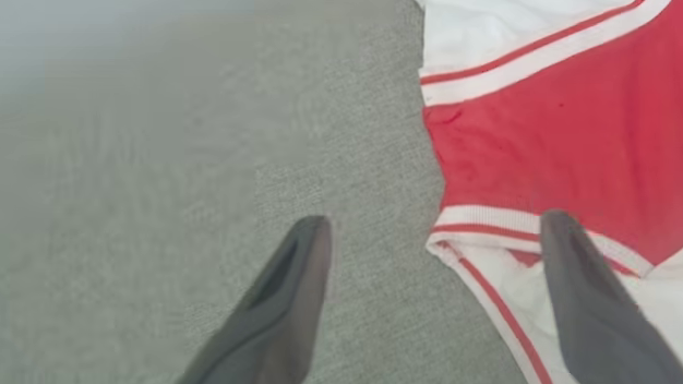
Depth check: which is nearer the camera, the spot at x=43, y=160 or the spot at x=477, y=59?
The spot at x=477, y=59.
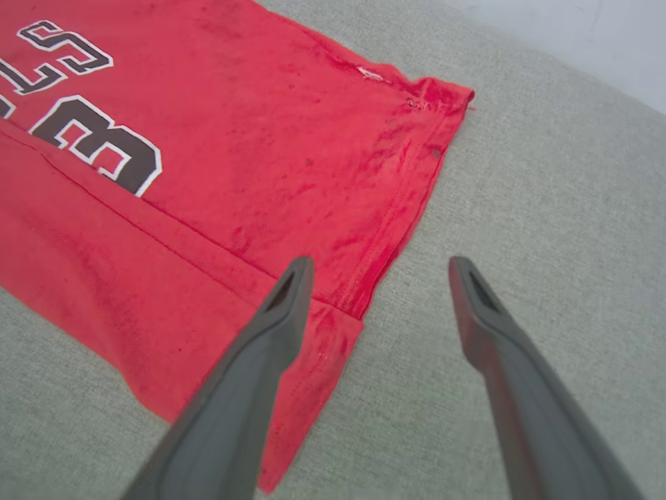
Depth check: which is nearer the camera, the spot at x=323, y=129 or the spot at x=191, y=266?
The spot at x=191, y=266.
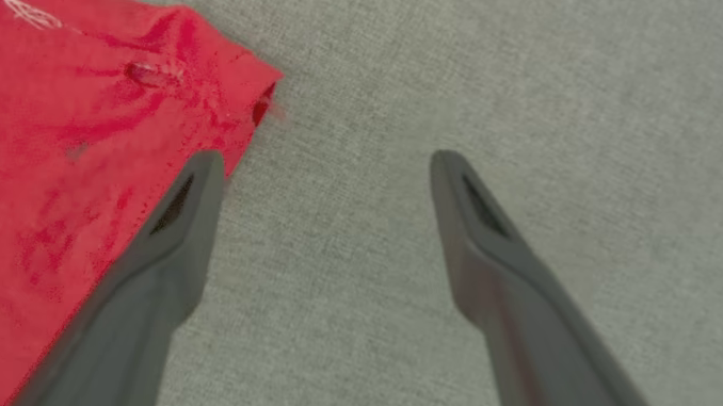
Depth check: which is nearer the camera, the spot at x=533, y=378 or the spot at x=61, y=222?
The spot at x=533, y=378.
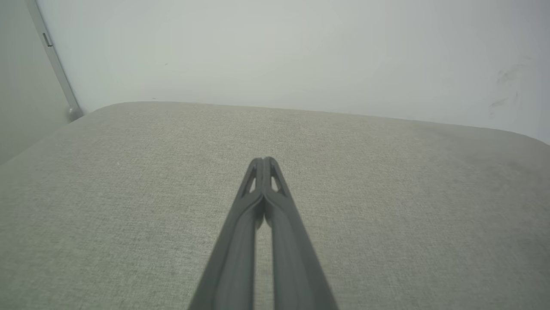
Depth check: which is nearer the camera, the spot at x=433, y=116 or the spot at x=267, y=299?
The spot at x=267, y=299.
